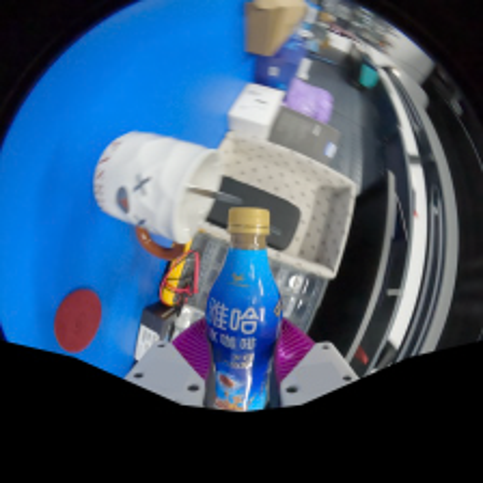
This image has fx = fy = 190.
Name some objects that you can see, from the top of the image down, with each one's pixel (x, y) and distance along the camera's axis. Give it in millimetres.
1. purple bag: [313, 102]; 448 mm
2. white box: [255, 111]; 358 mm
3. dark gray box: [294, 130]; 444 mm
4. white fabric basket: [326, 201]; 470 mm
5. yellow multimeter: [180, 268]; 354 mm
6. dark gray box: [158, 320]; 309 mm

